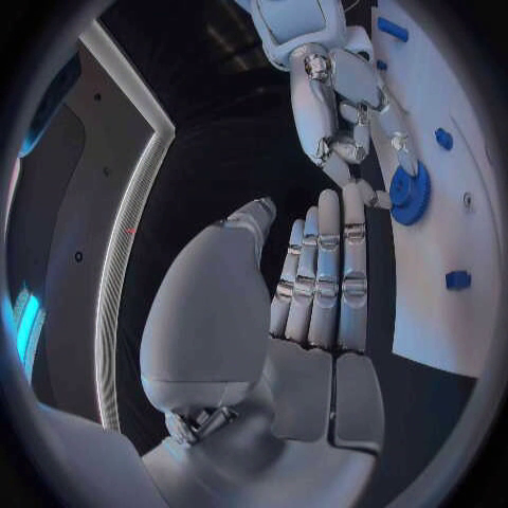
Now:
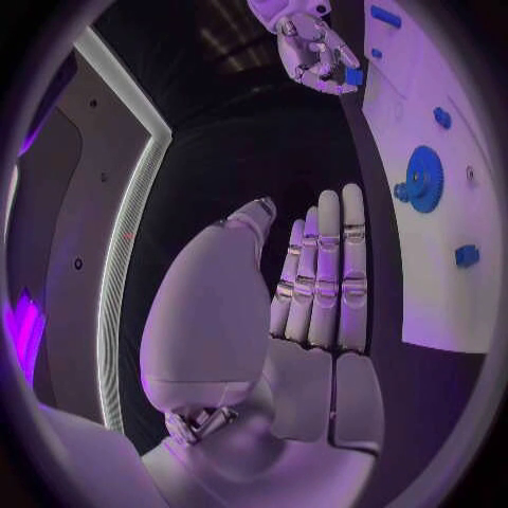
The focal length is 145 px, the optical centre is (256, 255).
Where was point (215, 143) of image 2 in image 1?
[218, 142]
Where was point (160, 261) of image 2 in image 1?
[160, 260]
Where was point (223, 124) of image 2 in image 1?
[226, 123]
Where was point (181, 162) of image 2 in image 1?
[183, 160]
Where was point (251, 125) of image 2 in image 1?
[254, 126]
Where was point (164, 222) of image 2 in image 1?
[165, 221]
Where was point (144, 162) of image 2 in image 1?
[146, 159]
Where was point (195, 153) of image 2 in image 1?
[197, 152]
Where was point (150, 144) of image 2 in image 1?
[153, 140]
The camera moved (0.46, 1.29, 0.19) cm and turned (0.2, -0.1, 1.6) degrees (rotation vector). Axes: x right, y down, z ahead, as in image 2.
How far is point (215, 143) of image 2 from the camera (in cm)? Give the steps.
In image 1: (218, 142)
Lens distortion: too large to triangulate
Depth by eye ≈ 100.4 cm
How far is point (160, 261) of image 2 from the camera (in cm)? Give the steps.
In image 1: (160, 260)
Lens distortion: too large to triangulate
Depth by eye ≈ 83.6 cm
